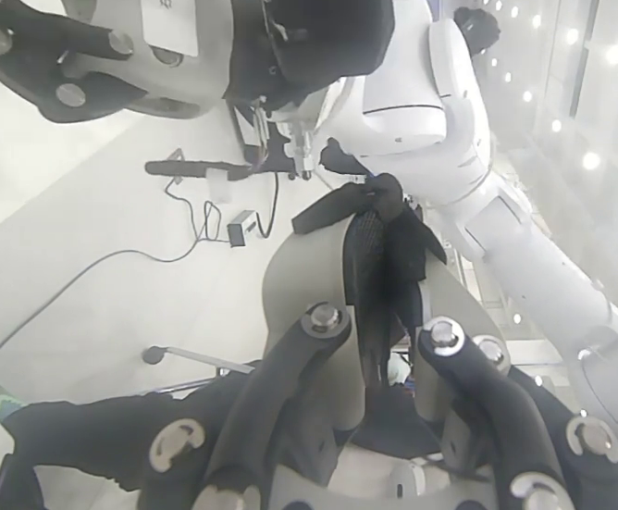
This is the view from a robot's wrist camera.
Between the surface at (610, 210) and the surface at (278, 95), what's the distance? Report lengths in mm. about 5317 mm
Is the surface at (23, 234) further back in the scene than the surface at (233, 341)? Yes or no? no
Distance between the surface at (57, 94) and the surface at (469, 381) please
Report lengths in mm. about 165 mm
